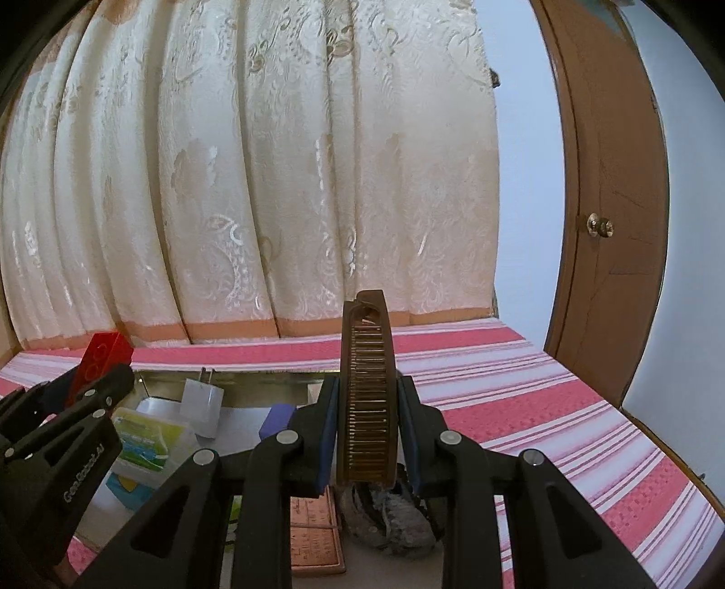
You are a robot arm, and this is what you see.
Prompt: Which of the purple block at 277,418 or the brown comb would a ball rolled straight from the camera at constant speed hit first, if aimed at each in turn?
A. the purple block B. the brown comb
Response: B

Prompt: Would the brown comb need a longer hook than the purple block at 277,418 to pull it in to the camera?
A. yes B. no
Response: B

